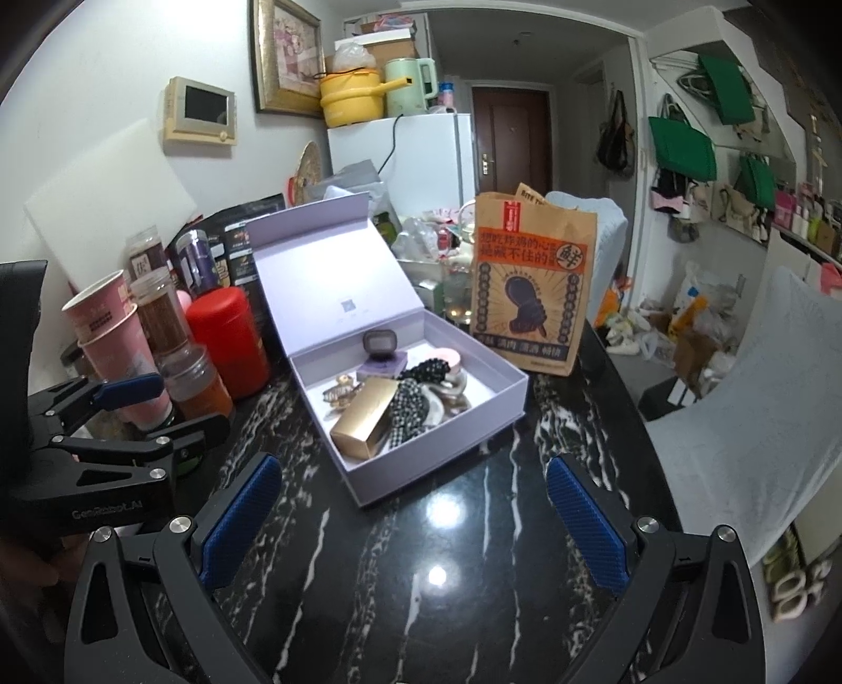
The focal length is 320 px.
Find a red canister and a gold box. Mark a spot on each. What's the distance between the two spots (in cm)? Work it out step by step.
Red canister: pixel (220, 319), depth ≈ 37.9 cm
Gold box: pixel (358, 433), depth ≈ 32.5 cm
Difference in the image plane ≈ 24.1 cm
Depth difference = 37.9 - 32.5 = 5.4 cm
Total distance = sqrt(difference in the image plane^2 + depth difference^2) = sqrt(24.1^2 + 5.4^2) = 24.7 cm
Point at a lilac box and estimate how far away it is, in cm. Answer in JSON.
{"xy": [331, 279], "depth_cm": 48.8}
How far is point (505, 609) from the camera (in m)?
0.199
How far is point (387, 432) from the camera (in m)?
0.356
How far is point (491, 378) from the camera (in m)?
0.413
